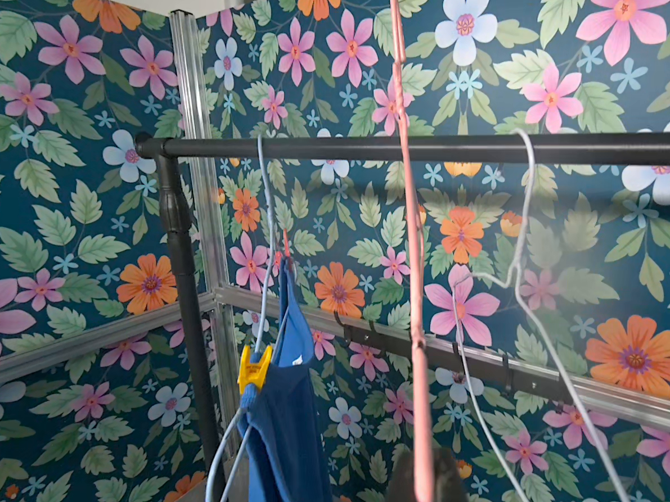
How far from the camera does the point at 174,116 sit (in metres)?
0.86

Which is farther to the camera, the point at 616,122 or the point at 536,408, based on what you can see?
the point at 536,408

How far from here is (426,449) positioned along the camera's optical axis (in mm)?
81

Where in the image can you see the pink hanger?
(412, 217)

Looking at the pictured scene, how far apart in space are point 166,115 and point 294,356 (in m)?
0.61

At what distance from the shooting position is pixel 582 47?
1.299 ft

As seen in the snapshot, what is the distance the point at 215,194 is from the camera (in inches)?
35.41

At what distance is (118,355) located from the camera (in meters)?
0.84

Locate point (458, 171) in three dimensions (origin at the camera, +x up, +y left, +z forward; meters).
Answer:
(0.108, -0.182, 0.528)

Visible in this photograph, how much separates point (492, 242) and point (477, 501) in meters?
0.44

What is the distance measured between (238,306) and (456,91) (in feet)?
2.08

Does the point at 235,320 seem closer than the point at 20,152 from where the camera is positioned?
No

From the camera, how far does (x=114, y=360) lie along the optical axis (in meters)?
0.84

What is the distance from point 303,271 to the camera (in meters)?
0.78

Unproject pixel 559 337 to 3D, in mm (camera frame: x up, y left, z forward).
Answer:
(-114, -315, 478)

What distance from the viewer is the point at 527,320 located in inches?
19.88

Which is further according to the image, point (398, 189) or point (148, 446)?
point (148, 446)

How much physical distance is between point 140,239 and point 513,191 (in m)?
0.71
